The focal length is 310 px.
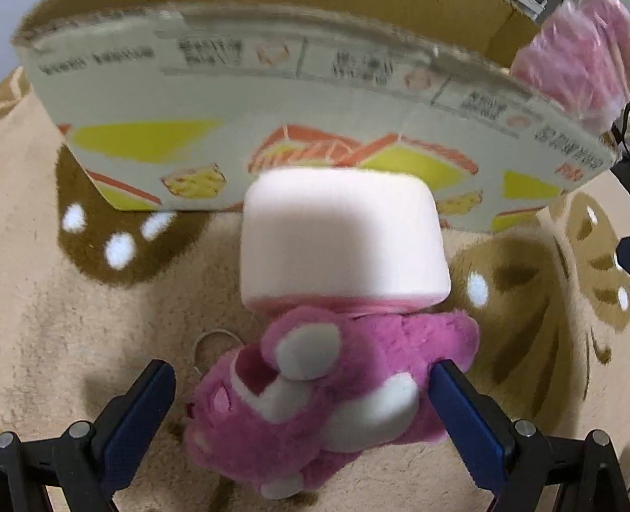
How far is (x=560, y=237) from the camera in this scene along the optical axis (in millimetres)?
196

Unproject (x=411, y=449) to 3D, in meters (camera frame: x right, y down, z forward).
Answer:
(0.045, 0.088, 0.117)

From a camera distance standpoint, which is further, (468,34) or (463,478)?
(468,34)

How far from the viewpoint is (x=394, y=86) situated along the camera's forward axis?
0.266ft

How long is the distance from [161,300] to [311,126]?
92mm

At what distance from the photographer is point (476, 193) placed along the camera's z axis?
0.144 meters

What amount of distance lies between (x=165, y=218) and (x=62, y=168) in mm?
82

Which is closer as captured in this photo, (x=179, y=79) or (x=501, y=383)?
(x=179, y=79)

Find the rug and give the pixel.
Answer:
[29, 349]

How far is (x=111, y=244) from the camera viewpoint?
4.82 inches

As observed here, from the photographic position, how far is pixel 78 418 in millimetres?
89

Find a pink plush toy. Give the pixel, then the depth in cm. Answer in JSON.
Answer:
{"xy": [332, 394], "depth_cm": 8.7}

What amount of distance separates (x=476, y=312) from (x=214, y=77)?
161 mm

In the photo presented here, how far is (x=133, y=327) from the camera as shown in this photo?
112mm

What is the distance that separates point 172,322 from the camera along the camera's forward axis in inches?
4.61

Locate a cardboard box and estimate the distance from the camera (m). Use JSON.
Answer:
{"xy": [206, 112], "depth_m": 0.086}

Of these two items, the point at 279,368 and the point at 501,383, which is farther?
the point at 501,383

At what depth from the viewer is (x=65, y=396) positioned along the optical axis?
0.091 metres

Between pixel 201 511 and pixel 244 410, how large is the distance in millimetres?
62

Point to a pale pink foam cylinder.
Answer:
[342, 238]

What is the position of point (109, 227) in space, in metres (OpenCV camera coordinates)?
(-0.098, -0.015, 0.125)
